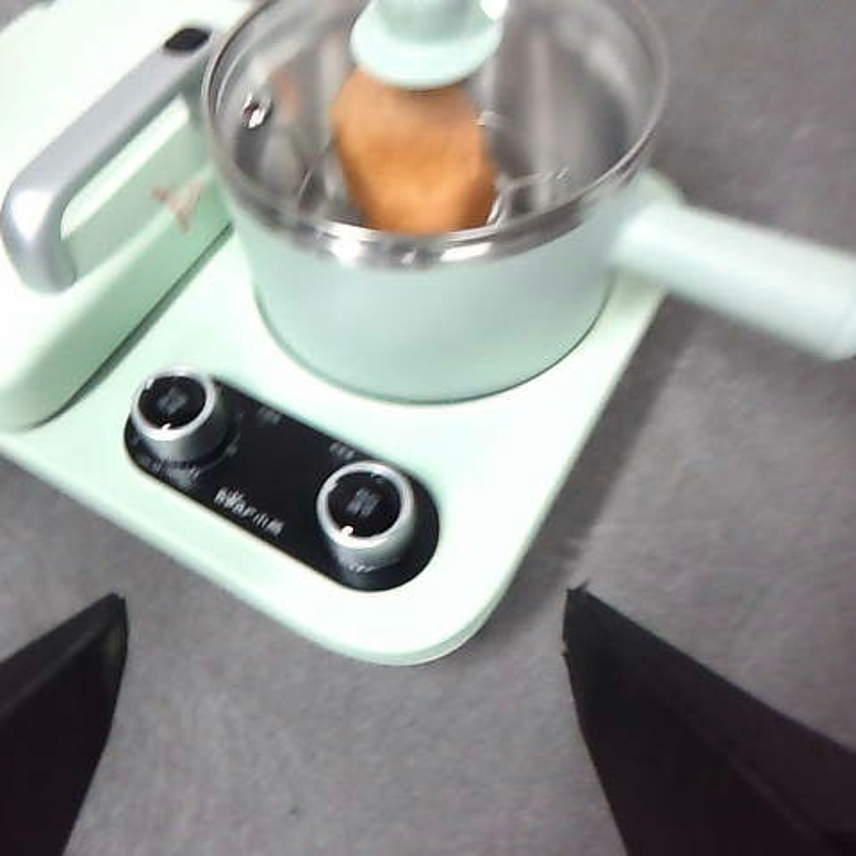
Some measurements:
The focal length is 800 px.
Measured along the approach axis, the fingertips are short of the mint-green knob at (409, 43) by 180 mm.
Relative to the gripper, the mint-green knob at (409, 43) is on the right.
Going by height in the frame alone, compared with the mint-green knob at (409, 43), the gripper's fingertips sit lower.
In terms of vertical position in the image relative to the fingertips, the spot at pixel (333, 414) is further up.
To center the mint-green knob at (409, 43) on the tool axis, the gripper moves 21 mm right and 92 mm up.
